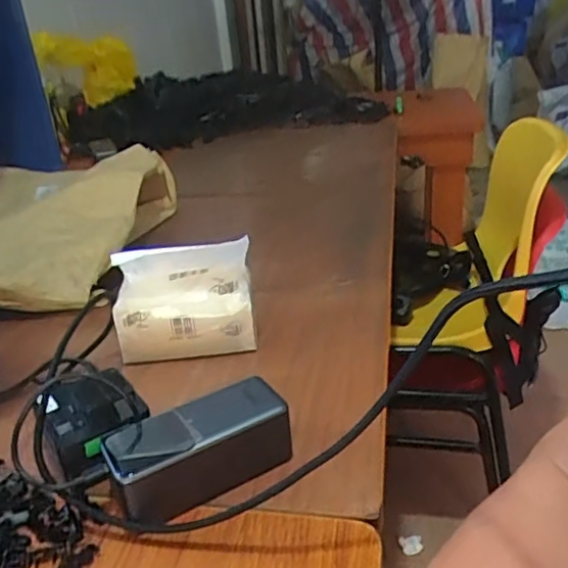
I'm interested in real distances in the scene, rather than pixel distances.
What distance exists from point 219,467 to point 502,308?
0.61m

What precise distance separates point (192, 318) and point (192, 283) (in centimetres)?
3.6

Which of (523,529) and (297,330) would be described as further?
(297,330)

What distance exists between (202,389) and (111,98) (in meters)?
1.71

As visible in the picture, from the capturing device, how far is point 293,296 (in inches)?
27.35

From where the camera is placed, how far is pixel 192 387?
0.57m

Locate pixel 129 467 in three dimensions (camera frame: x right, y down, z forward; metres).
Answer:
(-0.101, 0.119, 0.378)

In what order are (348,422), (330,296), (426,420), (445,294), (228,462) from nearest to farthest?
(228,462) < (348,422) < (330,296) < (426,420) < (445,294)

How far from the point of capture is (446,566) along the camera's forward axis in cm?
28.4

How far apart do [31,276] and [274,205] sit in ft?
1.60

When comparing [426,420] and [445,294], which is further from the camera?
[445,294]

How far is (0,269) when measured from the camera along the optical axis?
2.244 feet

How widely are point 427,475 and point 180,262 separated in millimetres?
912

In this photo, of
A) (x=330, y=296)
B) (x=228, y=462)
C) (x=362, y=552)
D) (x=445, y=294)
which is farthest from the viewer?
(x=445, y=294)

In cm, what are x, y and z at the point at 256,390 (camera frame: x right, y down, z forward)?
(-2.1, 8.2, 44.9)

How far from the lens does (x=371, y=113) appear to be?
5.525 ft

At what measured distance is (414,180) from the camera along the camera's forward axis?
2.38 metres

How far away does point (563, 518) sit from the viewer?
28.5 centimetres

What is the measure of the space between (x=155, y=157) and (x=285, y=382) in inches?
21.43

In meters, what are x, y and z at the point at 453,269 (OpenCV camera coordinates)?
(0.321, -0.028, 1.105)

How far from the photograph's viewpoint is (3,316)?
683 millimetres

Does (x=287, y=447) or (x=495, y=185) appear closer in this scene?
(x=287, y=447)

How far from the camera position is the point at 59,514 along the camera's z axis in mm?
407
